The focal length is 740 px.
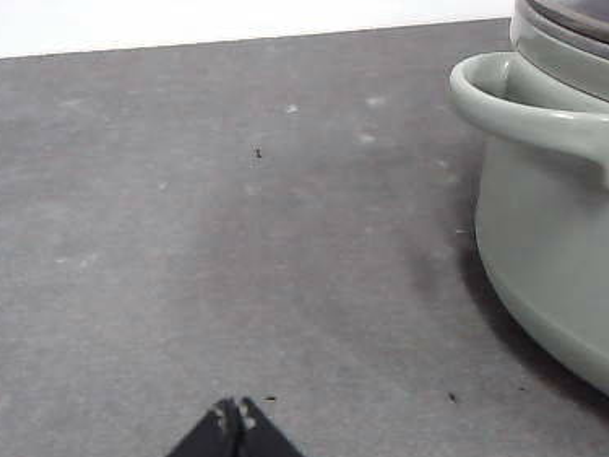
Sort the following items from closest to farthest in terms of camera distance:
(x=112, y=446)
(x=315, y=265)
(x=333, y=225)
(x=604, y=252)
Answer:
(x=604, y=252), (x=112, y=446), (x=315, y=265), (x=333, y=225)

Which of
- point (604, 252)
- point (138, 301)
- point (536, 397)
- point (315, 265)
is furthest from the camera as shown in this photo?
point (315, 265)

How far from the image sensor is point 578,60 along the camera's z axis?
24.9 cm

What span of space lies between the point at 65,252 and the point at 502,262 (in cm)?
23.6

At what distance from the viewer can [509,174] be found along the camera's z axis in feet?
0.97

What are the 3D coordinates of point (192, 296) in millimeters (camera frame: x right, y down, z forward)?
(-56, 34, 367)

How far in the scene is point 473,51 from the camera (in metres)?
0.68

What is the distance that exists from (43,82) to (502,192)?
0.50 m

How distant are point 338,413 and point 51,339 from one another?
0.14 metres

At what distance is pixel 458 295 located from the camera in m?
0.36

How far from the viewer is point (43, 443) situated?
282 mm

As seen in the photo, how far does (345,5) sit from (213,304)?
47.8cm

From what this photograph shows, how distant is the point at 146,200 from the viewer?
45.8 cm

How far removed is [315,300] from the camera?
0.36 metres

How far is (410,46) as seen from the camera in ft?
2.31

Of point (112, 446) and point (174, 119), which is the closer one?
point (112, 446)

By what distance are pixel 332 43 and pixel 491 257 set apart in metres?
0.45

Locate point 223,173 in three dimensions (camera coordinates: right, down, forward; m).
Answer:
(-0.054, -0.037, 0.489)

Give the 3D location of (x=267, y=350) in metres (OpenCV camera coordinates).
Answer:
(-0.017, 0.055, 0.330)

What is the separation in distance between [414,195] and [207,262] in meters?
0.14

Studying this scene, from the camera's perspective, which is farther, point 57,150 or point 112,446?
point 57,150

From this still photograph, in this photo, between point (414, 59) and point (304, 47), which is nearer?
point (414, 59)

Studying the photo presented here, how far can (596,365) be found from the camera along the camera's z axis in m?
0.27
